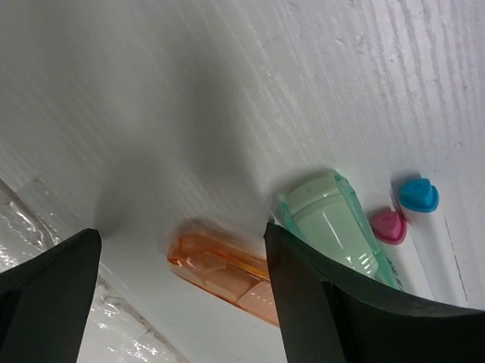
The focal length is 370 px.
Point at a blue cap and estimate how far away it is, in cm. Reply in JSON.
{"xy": [417, 196], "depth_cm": 13.2}
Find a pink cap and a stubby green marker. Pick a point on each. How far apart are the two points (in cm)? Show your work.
Pink cap: at (388, 227), depth ~ 14.0 cm
Stubby green marker: at (331, 216), depth ~ 13.2 cm
Gap in the image plane ~ 2.6 cm
Depth gap = 14.0 - 13.2 = 0.8 cm
Distance = sqrt(gap in the image plane**2 + depth gap**2) = sqrt(2.6**2 + 0.8**2) = 2.7 cm
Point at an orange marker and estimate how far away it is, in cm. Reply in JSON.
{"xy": [221, 273], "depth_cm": 15.0}
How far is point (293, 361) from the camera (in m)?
0.110
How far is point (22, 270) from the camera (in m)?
0.098
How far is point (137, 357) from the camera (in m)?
0.199
